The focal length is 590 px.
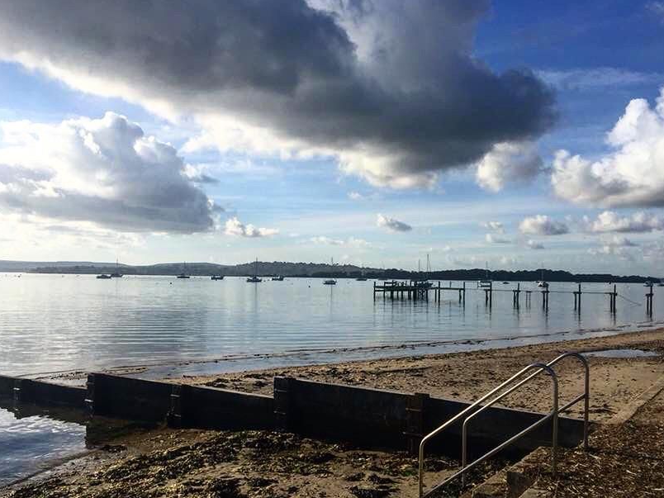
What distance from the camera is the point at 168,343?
3546cm

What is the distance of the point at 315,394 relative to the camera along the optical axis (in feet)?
41.1

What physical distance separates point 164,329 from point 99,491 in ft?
116

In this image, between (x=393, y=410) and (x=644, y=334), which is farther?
(x=644, y=334)

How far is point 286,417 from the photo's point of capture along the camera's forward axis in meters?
12.6

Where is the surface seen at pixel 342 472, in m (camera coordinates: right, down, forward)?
(0.18, 3.82, 9.93)

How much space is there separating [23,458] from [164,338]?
25.9 meters

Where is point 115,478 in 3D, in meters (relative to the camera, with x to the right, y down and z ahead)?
(-3.82, 4.06, 10.34)

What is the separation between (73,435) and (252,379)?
7.37m

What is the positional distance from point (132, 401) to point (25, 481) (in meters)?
4.72

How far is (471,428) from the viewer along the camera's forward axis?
34.4 ft

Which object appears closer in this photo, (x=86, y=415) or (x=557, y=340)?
(x=86, y=415)

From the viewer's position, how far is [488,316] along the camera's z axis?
68.9 meters

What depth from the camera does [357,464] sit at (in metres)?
10.4

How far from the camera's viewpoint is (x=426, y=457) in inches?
414

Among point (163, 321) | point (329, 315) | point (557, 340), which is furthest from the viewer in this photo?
point (329, 315)

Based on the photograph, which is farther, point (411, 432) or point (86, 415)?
point (86, 415)

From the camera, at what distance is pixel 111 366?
86.8ft

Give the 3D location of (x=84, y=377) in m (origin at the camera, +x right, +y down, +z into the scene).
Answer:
(-9.72, 5.09, 23.19)

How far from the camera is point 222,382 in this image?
1958cm

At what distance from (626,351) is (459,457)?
2389 centimetres

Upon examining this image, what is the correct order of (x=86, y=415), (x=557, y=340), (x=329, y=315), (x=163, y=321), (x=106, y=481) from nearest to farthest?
(x=106, y=481)
(x=86, y=415)
(x=557, y=340)
(x=163, y=321)
(x=329, y=315)

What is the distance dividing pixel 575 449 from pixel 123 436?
1091 cm
